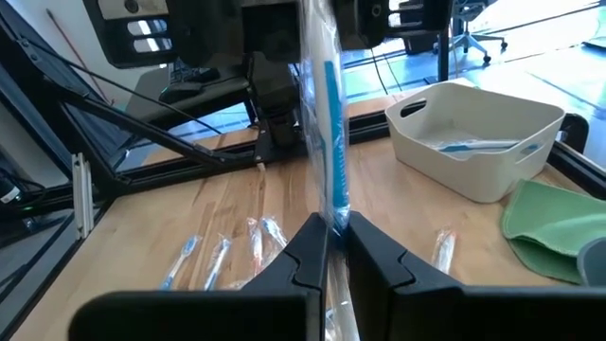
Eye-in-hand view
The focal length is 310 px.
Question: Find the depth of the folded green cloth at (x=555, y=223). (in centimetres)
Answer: I'd estimate 31 cm.

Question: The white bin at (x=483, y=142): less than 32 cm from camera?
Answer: No

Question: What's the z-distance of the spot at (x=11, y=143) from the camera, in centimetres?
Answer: It's about 228 cm away.

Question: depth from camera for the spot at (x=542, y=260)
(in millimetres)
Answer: Close to 301 mm.

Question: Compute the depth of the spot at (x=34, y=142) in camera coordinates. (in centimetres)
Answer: It's about 235 cm away.

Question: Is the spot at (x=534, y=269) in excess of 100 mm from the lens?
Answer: Yes

